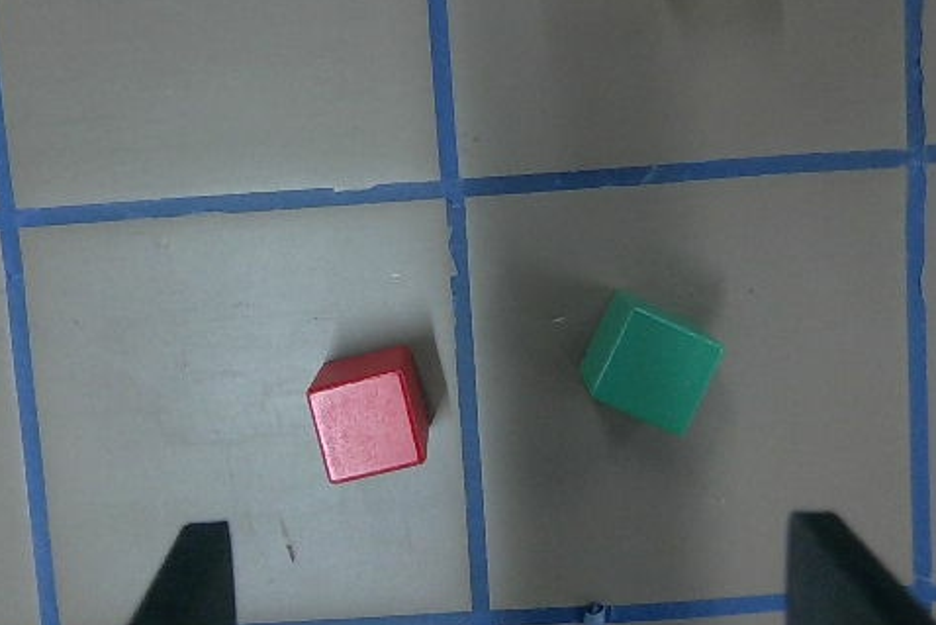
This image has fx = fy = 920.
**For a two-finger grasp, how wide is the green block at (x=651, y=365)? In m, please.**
0.061 m

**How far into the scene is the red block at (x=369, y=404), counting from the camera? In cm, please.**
46.1 cm

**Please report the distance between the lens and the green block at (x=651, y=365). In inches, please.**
17.7 in

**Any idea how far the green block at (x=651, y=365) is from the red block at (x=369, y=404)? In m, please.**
0.141 m

